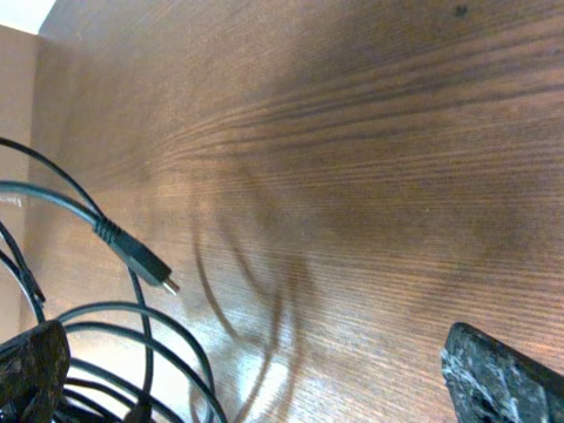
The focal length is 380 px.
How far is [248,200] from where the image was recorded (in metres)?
0.274

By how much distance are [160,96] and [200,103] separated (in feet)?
0.267

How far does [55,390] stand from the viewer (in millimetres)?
86

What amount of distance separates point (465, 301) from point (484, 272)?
0.015 metres

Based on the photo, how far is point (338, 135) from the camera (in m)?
0.219

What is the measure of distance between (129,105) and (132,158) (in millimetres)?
67

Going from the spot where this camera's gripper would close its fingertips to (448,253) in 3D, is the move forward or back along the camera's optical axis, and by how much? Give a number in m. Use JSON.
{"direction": "forward", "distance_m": 0.078}

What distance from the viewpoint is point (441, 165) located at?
17.8cm

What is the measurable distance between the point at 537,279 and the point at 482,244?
0.023m

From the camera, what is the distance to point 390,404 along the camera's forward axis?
18.8 centimetres

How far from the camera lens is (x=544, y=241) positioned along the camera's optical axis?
0.148 metres

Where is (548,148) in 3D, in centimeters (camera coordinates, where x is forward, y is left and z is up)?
(14.9, -10.0, 2.4)

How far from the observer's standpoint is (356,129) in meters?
0.211

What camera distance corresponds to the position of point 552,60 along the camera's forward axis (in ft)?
0.490

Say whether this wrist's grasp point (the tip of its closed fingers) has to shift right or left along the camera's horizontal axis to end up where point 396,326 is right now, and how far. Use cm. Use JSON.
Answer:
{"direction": "right", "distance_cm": 6.2}

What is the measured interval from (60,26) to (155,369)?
0.701m

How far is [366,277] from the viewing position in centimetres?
20.2

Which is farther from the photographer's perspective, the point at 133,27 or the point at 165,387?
the point at 133,27

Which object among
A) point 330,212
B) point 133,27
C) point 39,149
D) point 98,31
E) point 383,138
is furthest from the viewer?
point 39,149

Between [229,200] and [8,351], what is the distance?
0.222 metres

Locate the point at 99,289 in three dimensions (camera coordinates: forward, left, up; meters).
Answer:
(0.483, 0.239, -0.102)

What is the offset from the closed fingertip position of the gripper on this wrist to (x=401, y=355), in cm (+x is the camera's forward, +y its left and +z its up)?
(9.1, -6.3, -3.4)

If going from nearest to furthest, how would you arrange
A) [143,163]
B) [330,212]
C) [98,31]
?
[330,212], [143,163], [98,31]

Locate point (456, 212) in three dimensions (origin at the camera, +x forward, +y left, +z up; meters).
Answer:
(0.171, -0.076, 0.000)

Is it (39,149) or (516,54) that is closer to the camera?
(516,54)

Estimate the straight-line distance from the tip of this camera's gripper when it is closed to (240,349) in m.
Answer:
0.190
